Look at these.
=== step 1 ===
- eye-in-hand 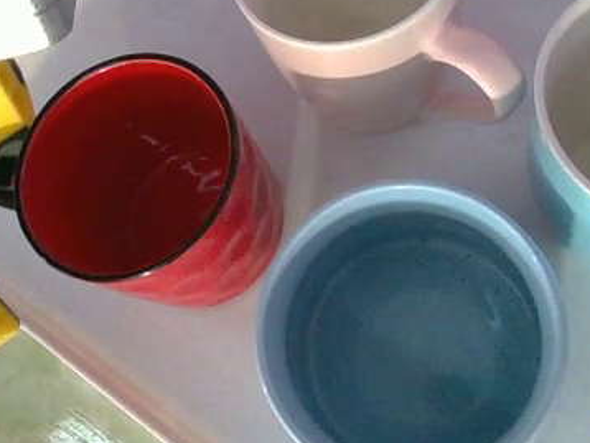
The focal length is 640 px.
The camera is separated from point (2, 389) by 31.4 centimetres.
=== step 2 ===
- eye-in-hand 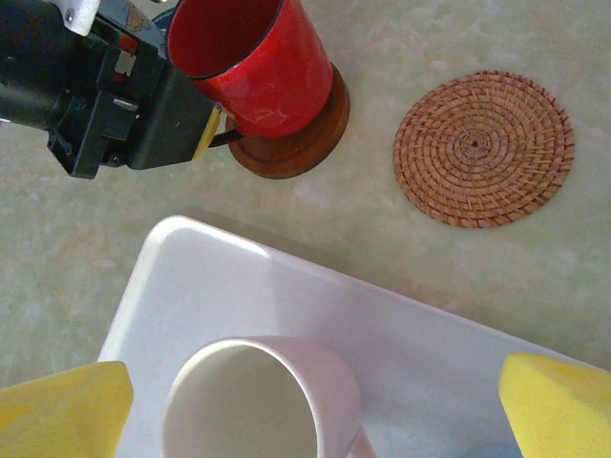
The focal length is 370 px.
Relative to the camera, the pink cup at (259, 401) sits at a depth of 22.3 centimetres.
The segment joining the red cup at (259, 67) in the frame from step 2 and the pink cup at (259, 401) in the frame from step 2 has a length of 19.6 centimetres.
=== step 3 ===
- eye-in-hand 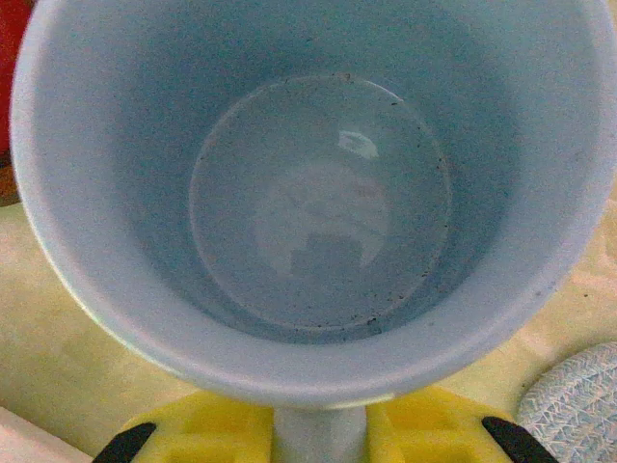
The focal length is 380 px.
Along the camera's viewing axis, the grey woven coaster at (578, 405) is 13.9 centimetres out.
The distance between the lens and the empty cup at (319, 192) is 13.4 centimetres.
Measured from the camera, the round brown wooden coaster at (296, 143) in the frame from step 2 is 28.7 centimetres away.
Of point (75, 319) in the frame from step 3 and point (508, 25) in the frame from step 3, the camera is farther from point (75, 319) in the frame from step 3.
